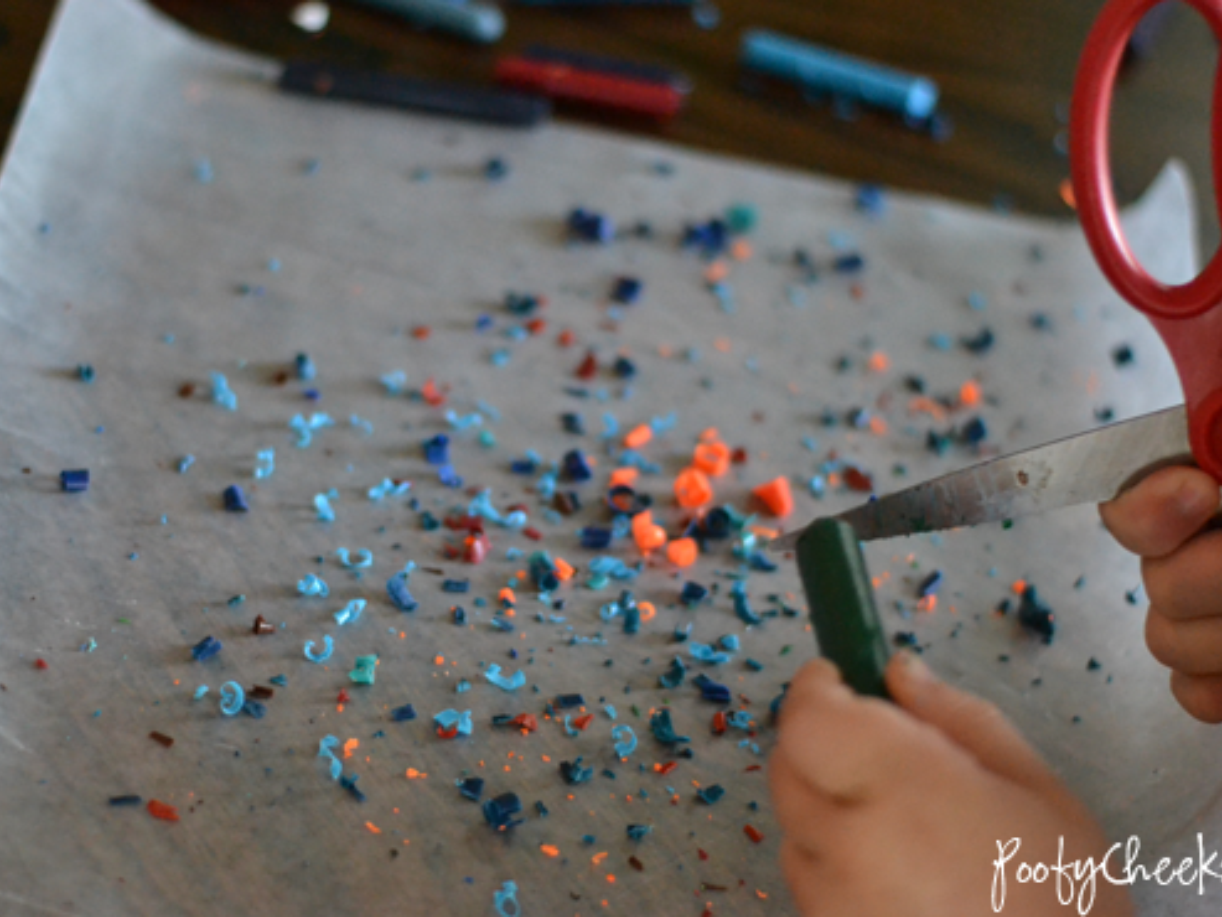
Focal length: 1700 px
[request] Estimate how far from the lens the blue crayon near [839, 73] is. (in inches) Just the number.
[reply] 12.7
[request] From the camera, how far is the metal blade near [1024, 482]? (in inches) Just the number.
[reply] 9.1
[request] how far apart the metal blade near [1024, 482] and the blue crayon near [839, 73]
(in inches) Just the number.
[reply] 4.7
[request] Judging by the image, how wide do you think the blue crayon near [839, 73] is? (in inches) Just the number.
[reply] 0.3
